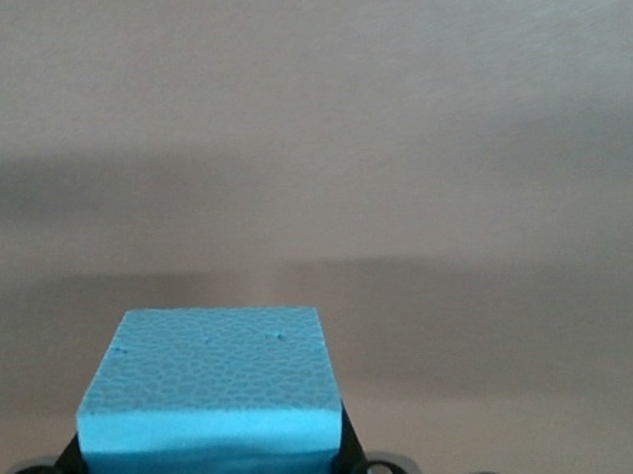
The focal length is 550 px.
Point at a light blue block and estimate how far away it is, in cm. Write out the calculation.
Position in the image: (211, 413)
Edges: (79, 432), (341, 432)
Apparent size = 341 - 79 = 262 px
True size ≈ 5.7 cm
Depth = focal length · true size / apparent size = 550 · 5.7 / 262 = 12.0 cm
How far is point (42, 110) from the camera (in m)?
0.251
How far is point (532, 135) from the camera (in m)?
0.240
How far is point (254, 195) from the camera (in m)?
0.254
